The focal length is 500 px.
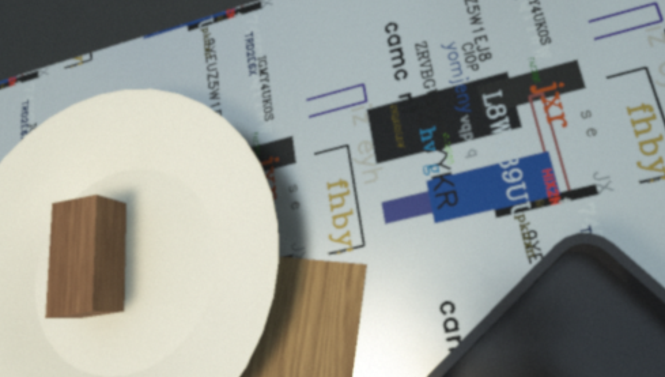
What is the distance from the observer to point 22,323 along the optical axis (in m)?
0.333

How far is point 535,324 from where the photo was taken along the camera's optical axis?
0.751 feet

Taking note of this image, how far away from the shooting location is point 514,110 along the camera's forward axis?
0.262m

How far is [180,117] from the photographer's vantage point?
0.318 meters

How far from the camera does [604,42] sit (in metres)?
0.253

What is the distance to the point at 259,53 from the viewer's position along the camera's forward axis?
0.332m

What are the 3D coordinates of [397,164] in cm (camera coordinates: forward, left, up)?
(27.9, -3.8, 1.4)

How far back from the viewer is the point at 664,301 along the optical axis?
0.187 meters

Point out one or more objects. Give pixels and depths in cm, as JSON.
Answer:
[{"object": "block", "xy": [86, 257], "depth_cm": 30.3}, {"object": "plate", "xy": [172, 283], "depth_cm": 30.6}, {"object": "tray", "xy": [594, 376], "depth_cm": 21.3}]

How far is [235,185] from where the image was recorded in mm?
296
